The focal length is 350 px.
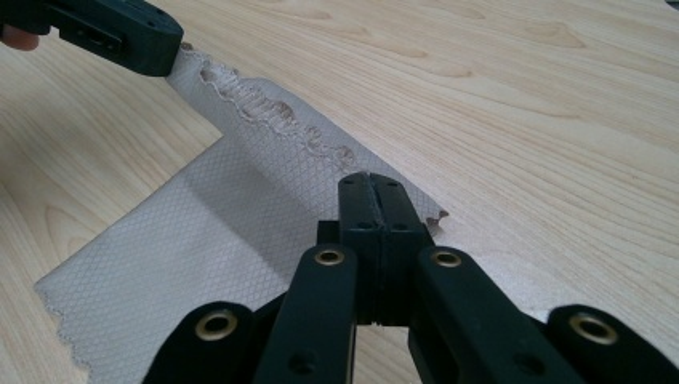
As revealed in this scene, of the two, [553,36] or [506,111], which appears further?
[553,36]

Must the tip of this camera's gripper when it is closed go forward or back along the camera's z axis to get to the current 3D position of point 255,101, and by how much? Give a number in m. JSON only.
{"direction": "forward", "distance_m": 0.019}

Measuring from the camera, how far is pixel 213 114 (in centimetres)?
14.4

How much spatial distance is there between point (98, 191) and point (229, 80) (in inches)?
4.64

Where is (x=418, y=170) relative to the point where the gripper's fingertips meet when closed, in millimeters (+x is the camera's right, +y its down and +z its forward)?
(34, -20, 72)

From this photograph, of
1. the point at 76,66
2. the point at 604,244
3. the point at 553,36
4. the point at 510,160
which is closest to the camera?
the point at 604,244

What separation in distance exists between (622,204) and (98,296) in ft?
0.827

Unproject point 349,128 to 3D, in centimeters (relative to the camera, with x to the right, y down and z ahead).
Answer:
(0.7, -3.8, 20.4)

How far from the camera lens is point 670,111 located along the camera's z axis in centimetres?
18.8

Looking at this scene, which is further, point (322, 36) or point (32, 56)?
point (32, 56)

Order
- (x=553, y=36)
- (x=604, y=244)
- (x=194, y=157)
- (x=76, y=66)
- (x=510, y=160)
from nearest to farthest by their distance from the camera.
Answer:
1. (x=604, y=244)
2. (x=510, y=160)
3. (x=194, y=157)
4. (x=553, y=36)
5. (x=76, y=66)

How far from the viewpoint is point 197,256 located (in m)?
0.171

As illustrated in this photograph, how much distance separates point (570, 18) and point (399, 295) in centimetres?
25.7

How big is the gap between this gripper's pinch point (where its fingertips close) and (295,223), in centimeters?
7.1

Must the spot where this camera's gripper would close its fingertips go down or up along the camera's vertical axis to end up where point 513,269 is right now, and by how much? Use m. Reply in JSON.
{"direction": "down", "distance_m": 0.026}

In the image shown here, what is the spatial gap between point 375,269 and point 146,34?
12.6 centimetres

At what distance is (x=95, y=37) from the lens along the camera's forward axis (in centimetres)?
13.1

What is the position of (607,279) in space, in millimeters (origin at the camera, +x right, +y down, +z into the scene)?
(115, 37, 147)

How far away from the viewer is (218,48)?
0.844 ft

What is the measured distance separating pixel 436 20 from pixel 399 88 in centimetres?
7.5

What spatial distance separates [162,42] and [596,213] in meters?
0.205

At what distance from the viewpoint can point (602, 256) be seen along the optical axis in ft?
0.498

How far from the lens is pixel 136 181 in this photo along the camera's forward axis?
20.1 cm

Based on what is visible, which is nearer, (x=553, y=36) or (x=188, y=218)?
(x=188, y=218)

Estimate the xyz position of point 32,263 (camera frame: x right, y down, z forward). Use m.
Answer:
(-0.159, 0.037, 0.179)

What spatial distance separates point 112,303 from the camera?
0.533ft

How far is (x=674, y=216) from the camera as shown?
0.158 metres
